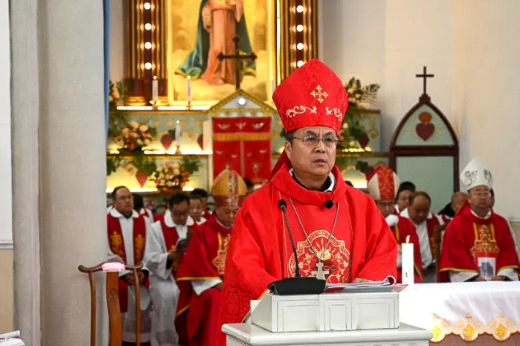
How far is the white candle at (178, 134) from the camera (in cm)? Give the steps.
Opposite edges: (178, 120), (178, 145)
True span across the view ≈ 33.3 cm
Span in the image = 145 - 120 = 25 px
Focal length ≈ 1660 px
Depth = focal length * true span / span in the image = 1660 * 33.3 / 25 = 2211.1 cm
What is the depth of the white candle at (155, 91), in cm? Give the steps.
Opposite edges: (155, 75), (154, 107)
True span across the view ≈ 43.1 cm
Span in the image = sqrt((155 - 154)^2 + (107 - 75)^2) = 32 px
Depth = focal length * true span / span in the image = 1660 * 43.1 / 32 = 2235.8 cm
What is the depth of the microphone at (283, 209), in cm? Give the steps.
Opposite edges: (281, 198), (297, 277)
True span across the view ≈ 29.5 cm
Span in the image = sqrt((297 - 281)^2 + (277 - 198)^2) = 81 px
Depth = focal length * true span / span in the image = 1660 * 29.5 / 81 = 604.6 cm
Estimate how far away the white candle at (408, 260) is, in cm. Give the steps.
Opposite edges: (407, 236), (407, 284)
True span across the view ≈ 25.4 cm
Span in the image = 284 - 236 = 48 px
Depth = focal length * true span / span in the image = 1660 * 25.4 / 48 = 878.4 cm
